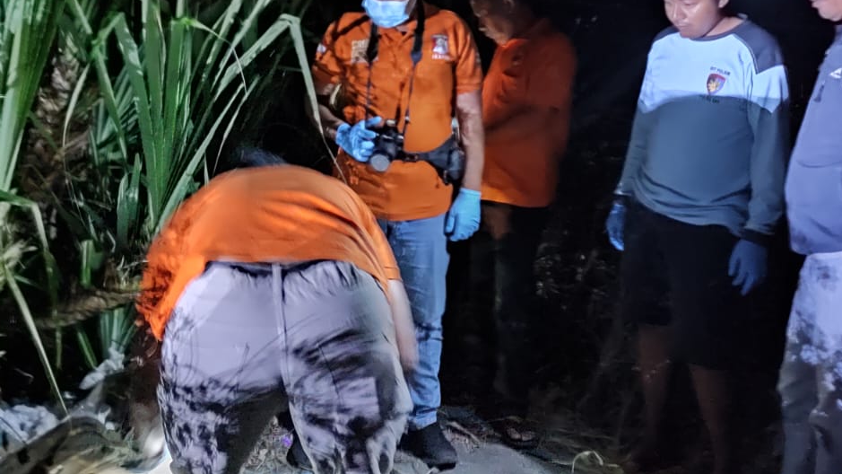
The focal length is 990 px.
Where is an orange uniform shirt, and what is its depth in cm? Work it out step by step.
Location: (260, 231)
Edge pixels: (145, 259), (372, 214)
Size in the image = sqrt((372 - 145)^2 + (259 - 214)^2) = 231 px
Real size ≈ 56.3 cm
Depth = focal length * real size / size in the image = 990 * 56.3 / 231 = 241.3 cm
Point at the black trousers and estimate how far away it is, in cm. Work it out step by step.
Location: (502, 300)
Edge pixels: (506, 204), (507, 409)
Size in the image = sqrt((507 - 506)^2 + (409 - 204)^2) = 205 px
Real size ≈ 66.9 cm
Depth = focal length * real size / size in the image = 990 * 66.9 / 205 = 323.1 cm
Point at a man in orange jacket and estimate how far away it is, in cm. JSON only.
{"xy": [408, 144], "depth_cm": 288.0}
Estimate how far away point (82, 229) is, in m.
2.530
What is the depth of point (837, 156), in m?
2.610
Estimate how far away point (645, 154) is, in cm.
291.9
